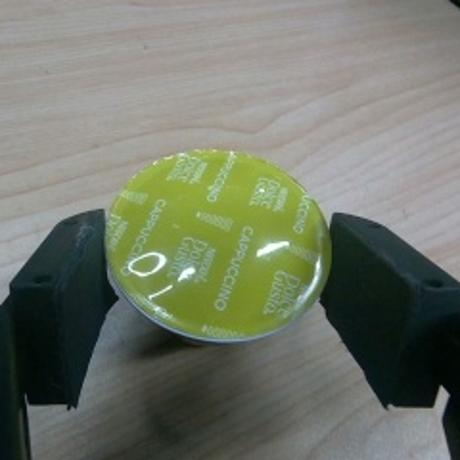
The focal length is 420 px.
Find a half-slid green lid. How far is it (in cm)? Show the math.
Position in the image: (219, 238)
Edges: (106, 246), (328, 246)
Apparent size = 328 - 106 = 222 px
Physical size ~ 5.1 cm
Depth = focal length * physical size / apparent size = 420 * 5.1 / 222 = 9.6 cm
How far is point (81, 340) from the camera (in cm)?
8.0
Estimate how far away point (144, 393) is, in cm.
11.7
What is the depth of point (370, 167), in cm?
16.7
